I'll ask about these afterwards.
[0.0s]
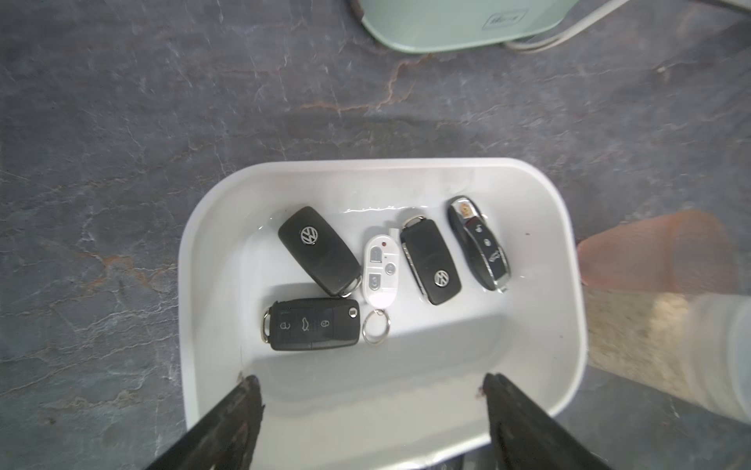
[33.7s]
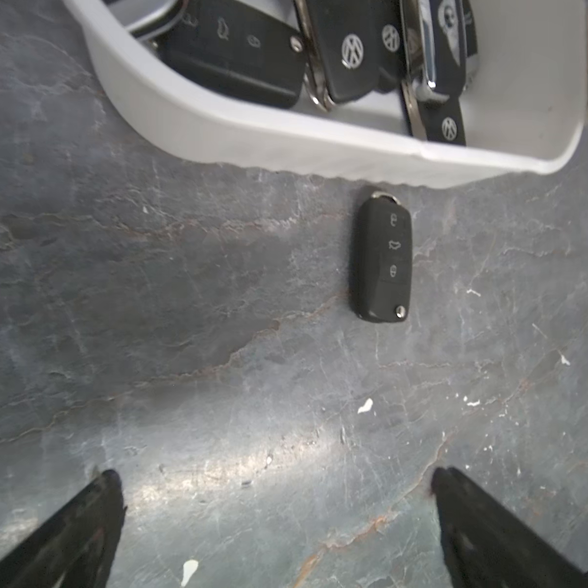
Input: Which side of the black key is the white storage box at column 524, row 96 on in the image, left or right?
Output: right
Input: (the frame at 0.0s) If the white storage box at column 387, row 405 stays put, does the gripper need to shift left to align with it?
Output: no
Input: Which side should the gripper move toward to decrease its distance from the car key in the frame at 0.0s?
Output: left
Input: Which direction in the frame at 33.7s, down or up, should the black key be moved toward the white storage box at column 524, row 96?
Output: up
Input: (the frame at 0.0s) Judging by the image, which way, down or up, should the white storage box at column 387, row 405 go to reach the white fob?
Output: up
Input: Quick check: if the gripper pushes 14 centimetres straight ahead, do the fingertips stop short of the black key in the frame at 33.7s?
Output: no
